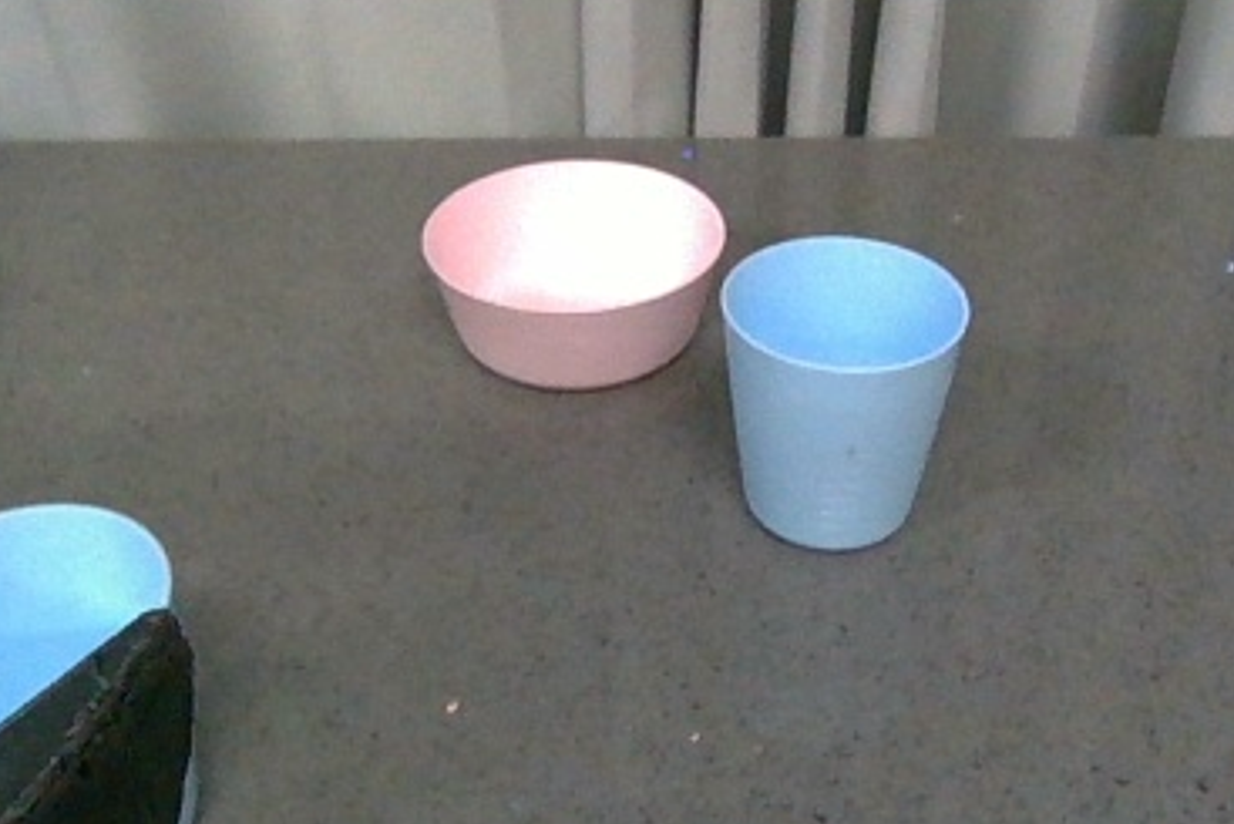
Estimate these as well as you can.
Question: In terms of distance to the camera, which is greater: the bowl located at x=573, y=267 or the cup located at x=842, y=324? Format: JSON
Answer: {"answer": "bowl"}

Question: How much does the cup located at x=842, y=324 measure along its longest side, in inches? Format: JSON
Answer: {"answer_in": 4.1}

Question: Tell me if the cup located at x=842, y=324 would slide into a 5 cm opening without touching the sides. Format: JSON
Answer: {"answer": false}

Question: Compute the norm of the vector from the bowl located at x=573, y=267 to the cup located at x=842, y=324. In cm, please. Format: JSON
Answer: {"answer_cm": 16.6}

